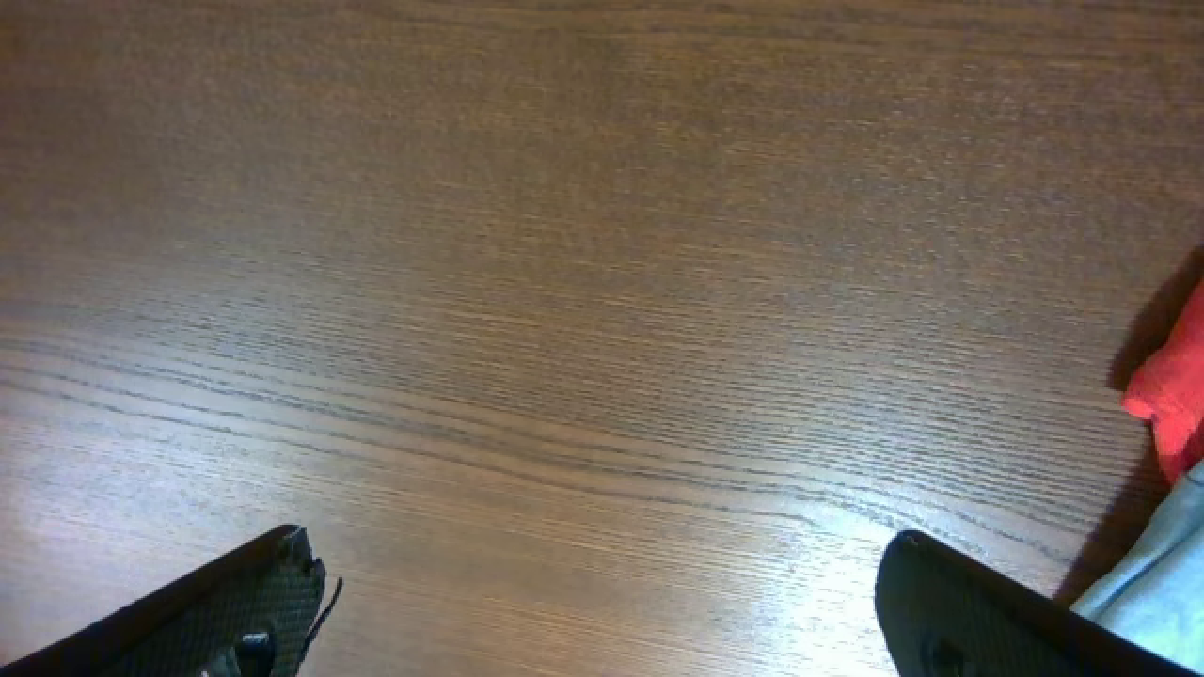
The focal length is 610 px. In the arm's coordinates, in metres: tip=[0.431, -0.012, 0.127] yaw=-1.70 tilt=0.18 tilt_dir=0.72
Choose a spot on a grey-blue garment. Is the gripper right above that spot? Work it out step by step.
Grey-blue garment: at (1142, 600)
Where the gripper would land: (649, 322)
Gap right in the picture ≈ 0.176 m
Gap up in the picture ≈ -0.089 m
Picture right, in the arm's axes = (cos(yaw), sin(yaw)) = (cos(-1.70), sin(-1.70)) = (-0.129, -0.992)
Picture up, in the arm's axes = (-sin(yaw), cos(yaw)) = (0.992, -0.129)
Move = gap right × picture right + gap up × picture up = 0.176 × (-0.129, -0.992) + (-0.089) × (0.992, -0.129) = (-0.111, -0.163) m
Target = tip + move = (0.431, -0.012) + (-0.111, -0.163) = (0.320, -0.175) m
Length of the move = √((-0.111)² + (-0.163)²) = 0.197 m
Lined up (within 0.02 m)? 0.197 ≥ 0.02, so no
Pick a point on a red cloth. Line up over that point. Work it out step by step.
Red cloth: at (1163, 395)
Where the gripper would land: (649, 322)
Gap right in the picture ≈ 0.165 m
Gap up in the picture ≈ -0.013 m
Picture right, in the arm's axes = (cos(yaw), sin(yaw)) = (cos(-1.70), sin(-1.70)) = (-0.129, -0.992)
Picture up, in the arm's axes = (-sin(yaw), cos(yaw)) = (0.992, -0.129)
Move = gap right × picture right + gap up × picture up = 0.165 × (-0.129, -0.992) + (-0.013) × (0.992, -0.129) = (-0.034, -0.162) m
Target = tip + move = (0.431, -0.012) + (-0.034, -0.162) = (0.397, -0.174) m
Length of the move = √((-0.034)² + (-0.162)²) = 0.166 m
Lined up to begin with (within 0.02 m)? 0.166 ≥ 0.02, so no
